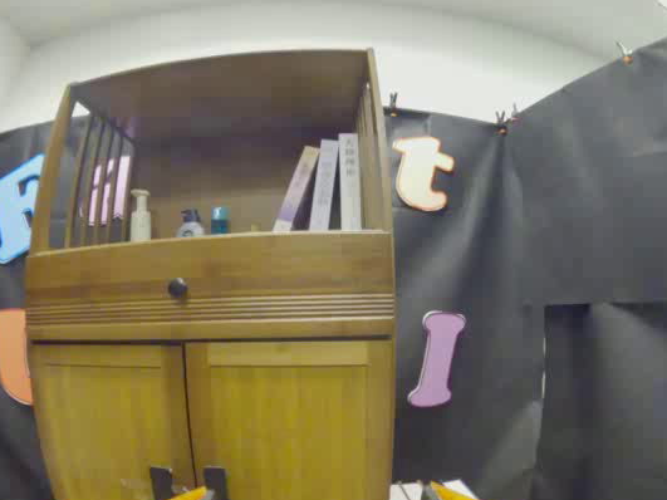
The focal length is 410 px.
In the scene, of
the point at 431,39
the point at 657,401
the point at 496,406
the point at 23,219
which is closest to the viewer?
the point at 657,401

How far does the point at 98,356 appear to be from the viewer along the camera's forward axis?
1.589 feet

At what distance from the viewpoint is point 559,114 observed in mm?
1029

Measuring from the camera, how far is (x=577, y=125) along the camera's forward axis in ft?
3.121

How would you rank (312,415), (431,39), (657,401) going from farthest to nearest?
(431,39) > (657,401) > (312,415)

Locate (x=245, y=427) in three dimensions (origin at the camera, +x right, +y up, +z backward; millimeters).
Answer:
(-118, -265, -476)

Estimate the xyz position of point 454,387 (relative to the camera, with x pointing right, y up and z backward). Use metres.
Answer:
(0.357, -0.437, -1.062)

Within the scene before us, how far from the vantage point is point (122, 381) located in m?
0.480

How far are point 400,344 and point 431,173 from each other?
59.7 centimetres

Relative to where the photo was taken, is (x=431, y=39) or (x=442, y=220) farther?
(x=431, y=39)

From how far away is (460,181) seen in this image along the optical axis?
1.239m

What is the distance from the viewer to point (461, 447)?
1.019 meters

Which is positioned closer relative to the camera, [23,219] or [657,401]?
[657,401]

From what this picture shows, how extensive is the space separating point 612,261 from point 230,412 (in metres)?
0.906

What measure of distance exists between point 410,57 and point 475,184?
2.078 ft

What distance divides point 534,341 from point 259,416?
98.9cm

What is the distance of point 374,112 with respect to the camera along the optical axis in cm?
63.3

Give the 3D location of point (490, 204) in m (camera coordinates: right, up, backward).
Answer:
(0.502, 0.187, -1.234)

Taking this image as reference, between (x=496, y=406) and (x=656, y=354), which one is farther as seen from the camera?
(x=496, y=406)

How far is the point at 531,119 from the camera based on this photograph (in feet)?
3.860

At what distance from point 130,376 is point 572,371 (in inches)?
42.02

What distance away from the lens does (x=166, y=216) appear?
92.5 cm

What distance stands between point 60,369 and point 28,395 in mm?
568
